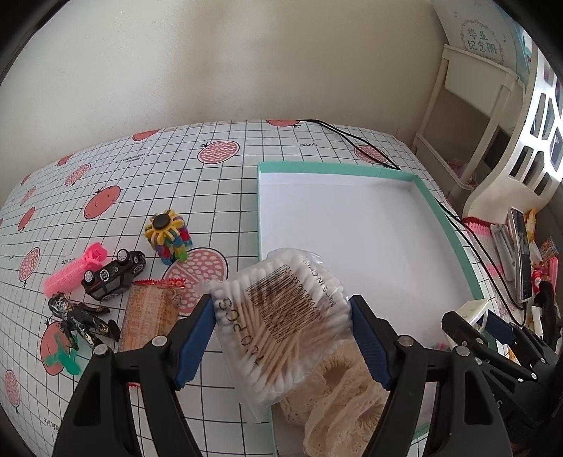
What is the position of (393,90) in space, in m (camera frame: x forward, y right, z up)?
(0.361, 0.261, 0.354)

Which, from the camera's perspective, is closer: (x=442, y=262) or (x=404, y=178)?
(x=442, y=262)

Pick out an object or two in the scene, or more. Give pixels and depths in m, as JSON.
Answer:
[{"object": "cotton swab bag", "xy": [281, 316], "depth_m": 0.104}]

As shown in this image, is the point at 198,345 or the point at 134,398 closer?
the point at 198,345

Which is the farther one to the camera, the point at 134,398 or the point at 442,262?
the point at 442,262

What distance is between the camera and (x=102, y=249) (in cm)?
17.7

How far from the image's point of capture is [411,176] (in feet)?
0.86

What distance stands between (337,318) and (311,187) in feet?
0.63

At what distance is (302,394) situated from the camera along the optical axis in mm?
106

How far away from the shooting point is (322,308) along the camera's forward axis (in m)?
0.10

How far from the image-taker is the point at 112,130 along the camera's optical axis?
36.8 cm

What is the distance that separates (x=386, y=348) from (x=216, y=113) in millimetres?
505

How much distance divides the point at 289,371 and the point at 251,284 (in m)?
0.05

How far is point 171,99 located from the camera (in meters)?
0.36

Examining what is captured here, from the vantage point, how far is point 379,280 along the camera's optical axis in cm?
19.3

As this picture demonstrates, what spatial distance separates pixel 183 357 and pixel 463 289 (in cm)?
27.3

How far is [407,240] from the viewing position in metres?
0.22

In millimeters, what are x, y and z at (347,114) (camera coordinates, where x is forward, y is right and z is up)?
(423, 155, 300)
